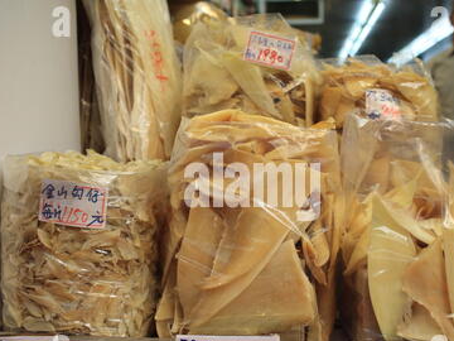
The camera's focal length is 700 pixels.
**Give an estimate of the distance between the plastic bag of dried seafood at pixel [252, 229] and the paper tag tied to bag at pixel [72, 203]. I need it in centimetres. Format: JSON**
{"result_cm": 31.0}

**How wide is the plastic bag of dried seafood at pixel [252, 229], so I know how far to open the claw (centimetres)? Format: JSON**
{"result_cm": 29.0}

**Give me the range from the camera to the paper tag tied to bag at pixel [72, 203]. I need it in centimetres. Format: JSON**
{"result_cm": 118.9}

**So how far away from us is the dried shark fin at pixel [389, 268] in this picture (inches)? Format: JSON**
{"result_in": 47.0}

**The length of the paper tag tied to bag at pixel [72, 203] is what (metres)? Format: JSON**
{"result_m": 0.114}

